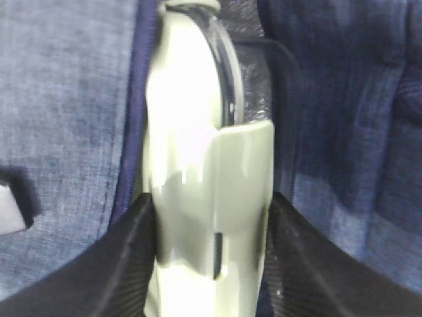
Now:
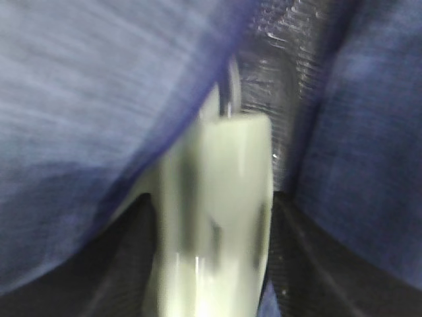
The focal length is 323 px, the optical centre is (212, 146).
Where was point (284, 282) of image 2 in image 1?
on the gripper
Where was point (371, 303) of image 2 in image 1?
on the gripper
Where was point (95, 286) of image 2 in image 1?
on the gripper
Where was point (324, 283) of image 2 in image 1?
on the gripper
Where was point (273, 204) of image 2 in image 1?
on the gripper
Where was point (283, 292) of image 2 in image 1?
on the gripper
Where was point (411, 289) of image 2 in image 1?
on the gripper
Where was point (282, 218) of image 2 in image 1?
on the gripper
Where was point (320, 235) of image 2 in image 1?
on the gripper
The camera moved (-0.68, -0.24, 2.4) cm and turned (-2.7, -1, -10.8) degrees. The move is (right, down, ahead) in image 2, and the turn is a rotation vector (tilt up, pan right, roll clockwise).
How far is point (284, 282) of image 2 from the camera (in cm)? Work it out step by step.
Match in image 1: it moves with the camera, so can't triangulate
Estimated depth ≈ 9.9 cm
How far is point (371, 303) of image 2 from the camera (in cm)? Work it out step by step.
Match in image 1: it moves with the camera, so can't triangulate
Estimated depth ≈ 5.8 cm
